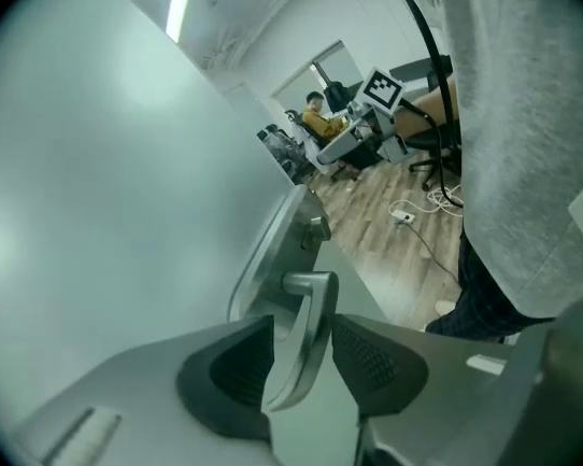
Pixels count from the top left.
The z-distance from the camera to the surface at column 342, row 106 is 1.82 m.
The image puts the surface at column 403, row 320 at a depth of 0.73 m.
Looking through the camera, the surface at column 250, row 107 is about 2.75 m away.
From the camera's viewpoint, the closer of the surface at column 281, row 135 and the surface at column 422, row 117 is the surface at column 422, row 117.
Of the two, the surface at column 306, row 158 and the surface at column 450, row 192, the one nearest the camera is the surface at column 450, row 192.
